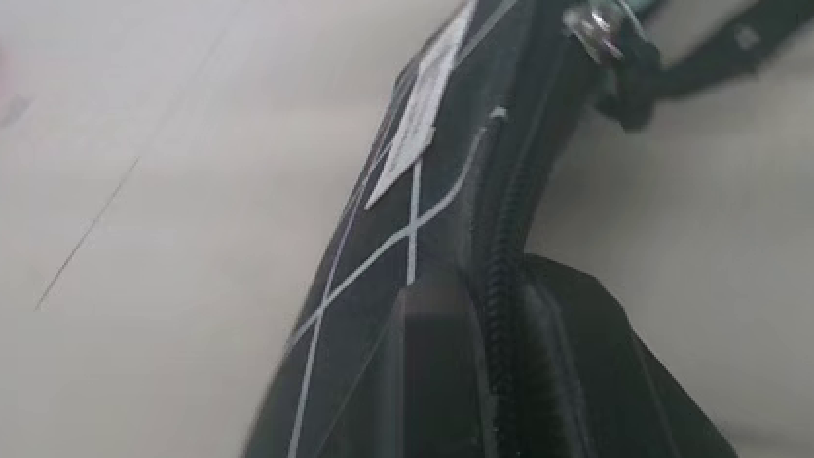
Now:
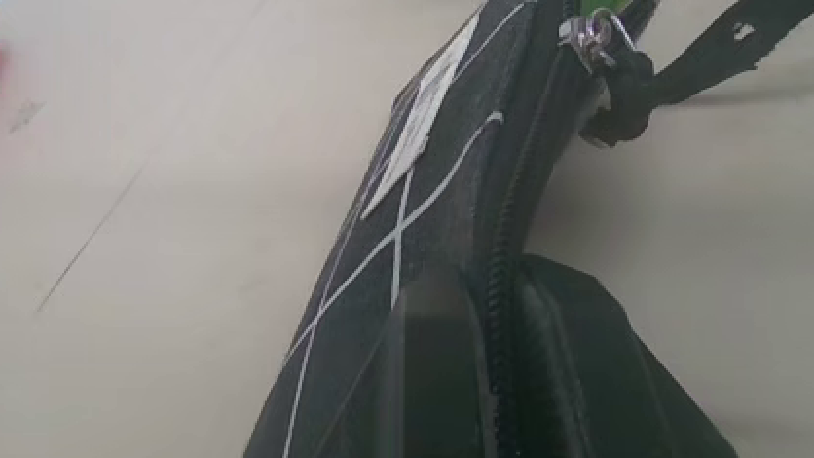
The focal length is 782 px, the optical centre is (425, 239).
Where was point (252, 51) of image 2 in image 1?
[243, 40]
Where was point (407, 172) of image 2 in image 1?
[414, 164]
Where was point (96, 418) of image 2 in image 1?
[98, 412]
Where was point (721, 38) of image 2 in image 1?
moved
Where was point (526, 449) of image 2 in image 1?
on the gripper
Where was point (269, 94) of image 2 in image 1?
[262, 83]
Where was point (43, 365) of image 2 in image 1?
[43, 361]
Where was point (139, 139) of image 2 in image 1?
[131, 131]
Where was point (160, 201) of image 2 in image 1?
[155, 194]
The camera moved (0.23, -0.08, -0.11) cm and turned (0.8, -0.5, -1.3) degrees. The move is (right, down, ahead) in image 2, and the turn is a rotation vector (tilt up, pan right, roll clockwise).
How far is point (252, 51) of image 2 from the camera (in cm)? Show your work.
In image 1: (243, 40)
Lens distortion: small
Without the rotation = (243, 40) rotated by (-0.8, 0.5, 1.3) degrees = (255, 48)
Shift in x = 255 - 252 = 3 px, too small to triangulate
Depth ≈ 39.4 cm
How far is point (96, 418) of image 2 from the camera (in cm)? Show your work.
In image 1: (98, 412)
Lens distortion: small
Without the rotation = (98, 412) rotated by (-0.8, 0.5, 1.3) degrees = (101, 415)
Shift in x = 101 - 96 = 5 px, too small to triangulate
Depth ≈ 23.8 cm
